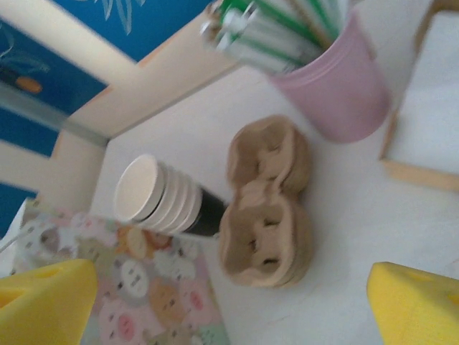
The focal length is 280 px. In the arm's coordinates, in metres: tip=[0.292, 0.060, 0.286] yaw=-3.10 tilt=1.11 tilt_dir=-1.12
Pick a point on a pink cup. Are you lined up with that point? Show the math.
Pink cup: at (340, 91)
Where the gripper would land, going straight down: (400, 309)
Gap right in the image ≈ 0.013 m (as if seen from straight overhead; perspective puts the point's pixel left of the landing spot)
Gap up in the image ≈ 0.207 m
Image right, in the arm's axes = (cos(yaw), sin(yaw)) = (cos(-3.10), sin(-3.10)) = (-0.999, -0.042)
Image up, in the arm's axes = (-sin(yaw), cos(yaw)) = (0.042, -0.999)
Move = gap right × image right + gap up × image up = 0.013 × (-0.999, -0.042) + 0.207 × (0.042, -0.999) = (-0.004, -0.207) m
Goal = tip + move = (0.292, 0.060) + (-0.004, -0.207) = (0.288, -0.147) m
Length of the move = √((-0.004)² + (-0.207)²) = 0.207 m
Lined up (within 0.02 m)? 0.207 ≥ 0.02, so no
